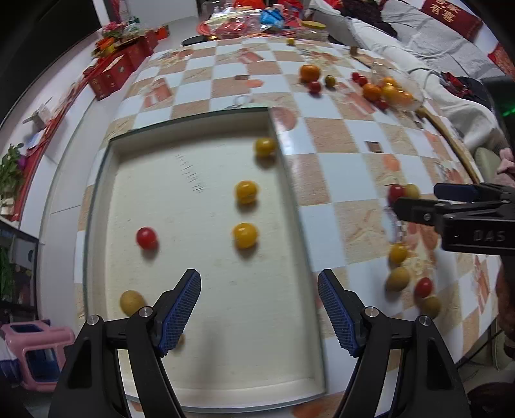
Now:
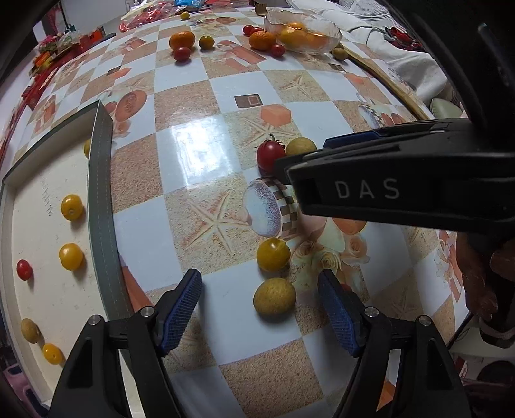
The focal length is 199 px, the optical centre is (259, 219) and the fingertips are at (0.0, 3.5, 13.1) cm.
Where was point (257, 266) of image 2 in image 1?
[387, 260]
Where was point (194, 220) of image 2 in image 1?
[353, 225]
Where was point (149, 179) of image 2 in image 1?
[318, 189]
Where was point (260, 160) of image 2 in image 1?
[390, 195]
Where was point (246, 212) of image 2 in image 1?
[382, 226]
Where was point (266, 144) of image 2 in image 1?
[393, 185]
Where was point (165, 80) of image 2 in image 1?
[308, 108]
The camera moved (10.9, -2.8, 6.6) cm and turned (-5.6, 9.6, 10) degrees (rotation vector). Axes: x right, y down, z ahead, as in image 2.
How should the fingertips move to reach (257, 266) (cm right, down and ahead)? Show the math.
Match in image 1: (387, 260)
Lens distortion: too large to triangulate
Depth by eye ~ 13.3 cm
Right of the camera = (x - centre x) * depth / focal length = (257 - 259) * 13.3 / 199 = -0.1 cm
Down from the camera = (y - centre y) * depth / focal length = (266 - 219) * 13.3 / 199 = 3.1 cm
From the fingertips = (right, down, depth) - fingertips = (-0.1, 3.1, 13.3) - (0.0, 3.5, 13.1) = (-0.1, -0.4, 0.2) cm
Is that point where the fingertips would close? yes
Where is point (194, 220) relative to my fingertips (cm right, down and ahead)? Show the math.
Match in image 1: (353, 225)
Lens distortion: too large to triangulate
Depth by eye ~ 13.5 cm
Right of the camera ~ -4.6 cm
Down from the camera ~ 0.1 cm
From the fingertips = (right, down, depth) - fingertips = (-4.6, 0.1, 13.5) - (0.0, 3.5, 13.1) = (-4.6, -3.4, 0.4) cm
Is that point where the fingertips would close? no
